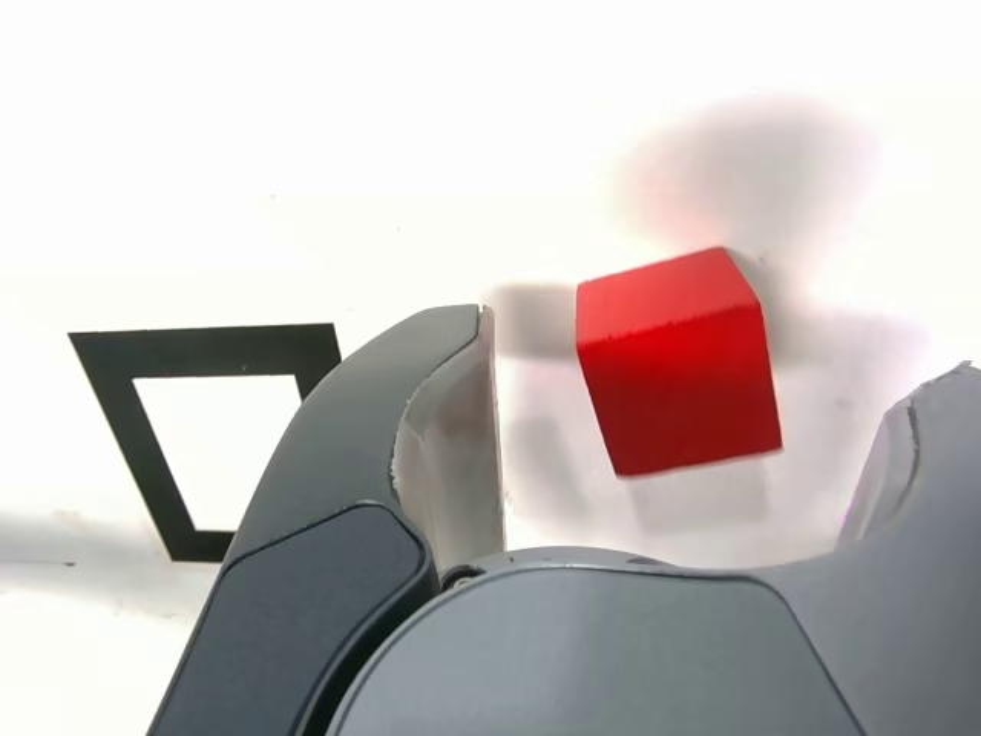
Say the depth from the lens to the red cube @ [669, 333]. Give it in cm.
Somewhere near 13.1 cm.
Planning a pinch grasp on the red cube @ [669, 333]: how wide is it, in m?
About 0.039 m, judging by the image.
